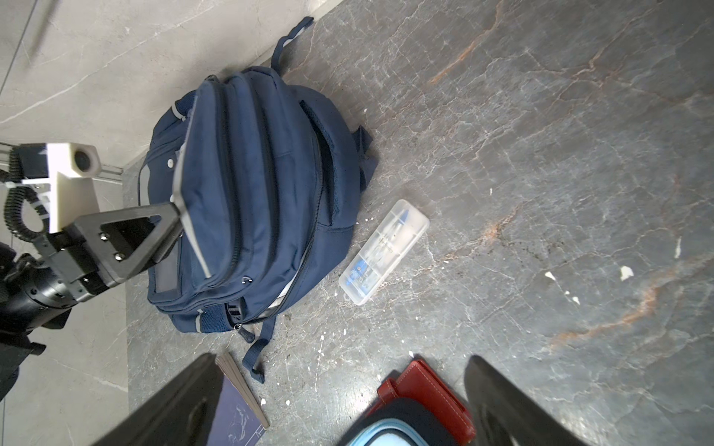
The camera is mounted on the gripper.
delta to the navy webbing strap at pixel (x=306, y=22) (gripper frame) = 52 millimetres left; 170 millimetres up; 408 millimetres forward.
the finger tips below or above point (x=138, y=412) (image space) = Above.
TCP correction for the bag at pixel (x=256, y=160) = 87 millimetres left; 24 millimetres up.
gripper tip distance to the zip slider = 371 millimetres.
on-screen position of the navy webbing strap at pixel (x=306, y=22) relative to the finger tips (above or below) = Above.
